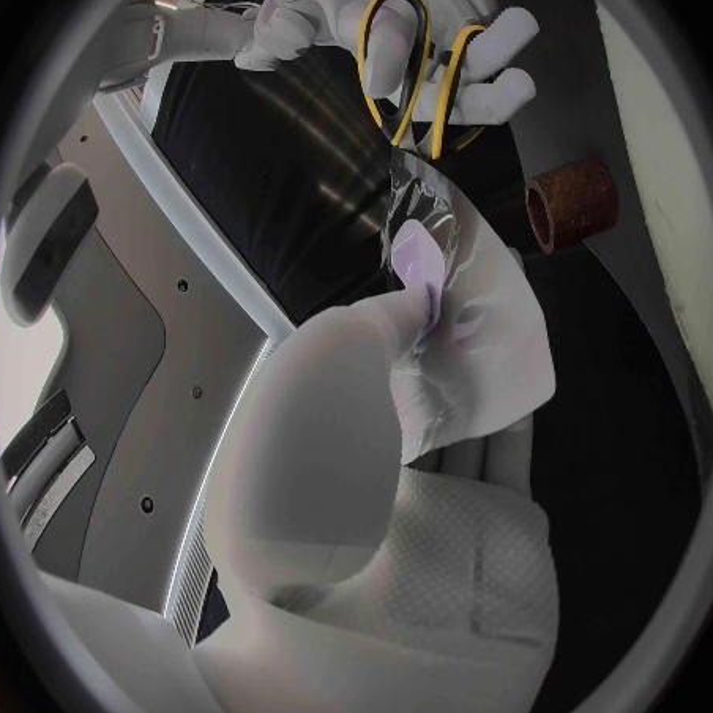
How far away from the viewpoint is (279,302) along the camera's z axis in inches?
59.09

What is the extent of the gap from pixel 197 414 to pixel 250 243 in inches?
35.49

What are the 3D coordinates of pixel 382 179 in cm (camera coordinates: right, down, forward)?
(12.2, -67.7, 88.3)

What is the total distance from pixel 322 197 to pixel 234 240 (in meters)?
0.678

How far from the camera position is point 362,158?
0.835 metres

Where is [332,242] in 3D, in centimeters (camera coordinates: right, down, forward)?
(-14.1, -52.0, 114.7)

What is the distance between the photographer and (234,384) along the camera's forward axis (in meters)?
1.208

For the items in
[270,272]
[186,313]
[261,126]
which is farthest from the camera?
[270,272]

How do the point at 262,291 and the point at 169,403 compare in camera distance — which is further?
the point at 262,291

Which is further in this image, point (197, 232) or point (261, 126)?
point (197, 232)

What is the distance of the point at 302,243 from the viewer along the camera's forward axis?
3.871ft

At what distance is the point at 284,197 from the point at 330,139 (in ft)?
1.196

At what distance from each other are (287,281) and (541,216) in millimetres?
1391

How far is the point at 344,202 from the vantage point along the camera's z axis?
0.996m

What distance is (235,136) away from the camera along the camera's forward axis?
0.796 m

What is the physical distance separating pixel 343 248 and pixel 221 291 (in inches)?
31.69

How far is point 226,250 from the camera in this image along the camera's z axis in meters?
1.206

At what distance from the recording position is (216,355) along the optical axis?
3.772 feet

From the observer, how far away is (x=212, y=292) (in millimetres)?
1147

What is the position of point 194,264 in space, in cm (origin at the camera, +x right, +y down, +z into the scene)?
(-100.8, -45.1, 106.6)

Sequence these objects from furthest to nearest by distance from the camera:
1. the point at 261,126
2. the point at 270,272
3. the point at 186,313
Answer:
1. the point at 270,272
2. the point at 186,313
3. the point at 261,126

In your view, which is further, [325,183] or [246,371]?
[246,371]

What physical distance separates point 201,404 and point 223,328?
15.58 inches
